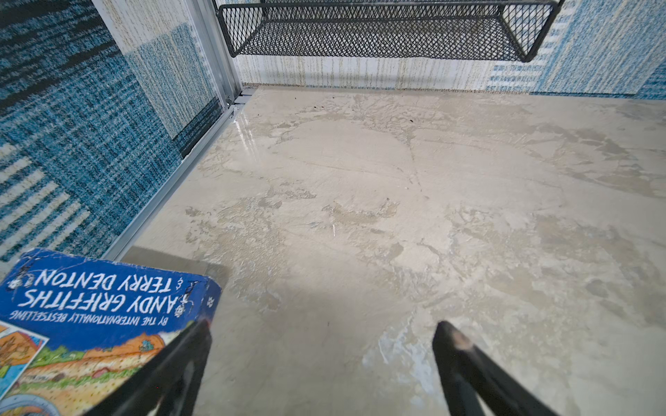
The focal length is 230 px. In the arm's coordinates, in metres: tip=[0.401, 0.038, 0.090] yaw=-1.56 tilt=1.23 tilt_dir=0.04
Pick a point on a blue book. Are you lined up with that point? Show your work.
Blue book: at (101, 299)
Going straight down, the gripper lands at: (325, 374)
Gap right in the picture ≈ -0.149 m
Gap up in the picture ≈ 0.037 m
Picture right, in the arm's axes = (cos(yaw), sin(yaw)) = (cos(-1.56), sin(-1.56)) = (0.011, -1.000)
Picture up, in the arm's axes = (-sin(yaw), cos(yaw)) = (1.000, 0.011)
Move = gap right * picture right + gap up * picture up = -0.149 * (0.011, -1.000) + 0.037 * (1.000, 0.011) = (0.035, 0.149) m
Goal = tip + move = (0.401, 0.038) + (0.035, 0.149) = (0.436, 0.187) m
Length of the move = sqrt(0.035^2 + 0.149^2) = 0.153 m
Lined up (within 0.02 m)? 0.153 >= 0.02, so no
